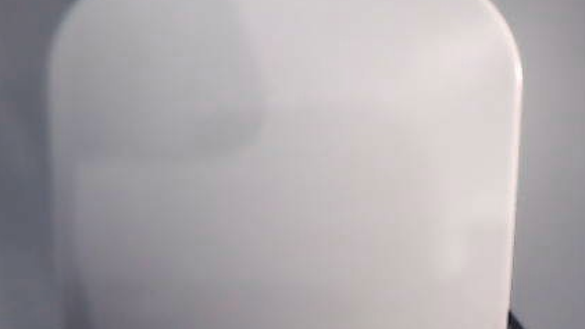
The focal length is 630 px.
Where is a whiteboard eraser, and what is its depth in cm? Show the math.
Location: (285, 188)
Edges: (53, 192), (516, 192)
Size in pixels = 516 - 53 = 463 px
Physical size ~ 6.2 cm
Depth = focal length * physical size / size in pixels = 630 * 6.2 / 463 = 8.4 cm
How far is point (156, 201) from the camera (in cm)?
8.2
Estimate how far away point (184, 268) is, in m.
0.084
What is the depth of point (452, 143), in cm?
8.8
